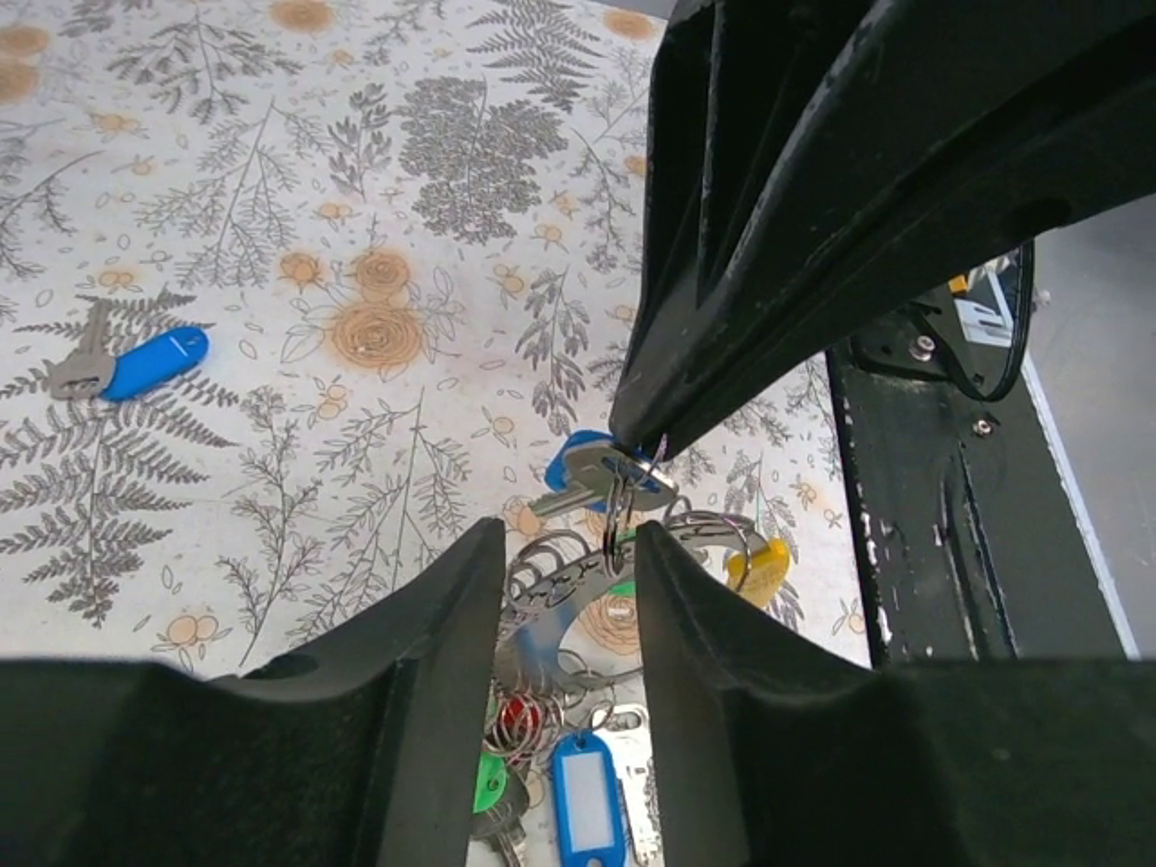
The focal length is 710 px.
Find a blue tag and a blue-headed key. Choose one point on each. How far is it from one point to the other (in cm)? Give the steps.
Blue tag: at (587, 806), depth ~ 24.3 cm
Blue-headed key: at (573, 463), depth ~ 16.0 cm
Offset across the image ~ 12.2 cm
Depth offset = 24.3 - 16.0 = 8.3 cm
Straight-line distance = sqrt(offset across the image**2 + depth offset**2) = sqrt(12.2**2 + 8.3**2) = 14.8 cm
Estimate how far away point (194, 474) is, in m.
0.280
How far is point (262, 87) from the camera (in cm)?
41.5
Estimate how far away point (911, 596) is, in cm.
31.3
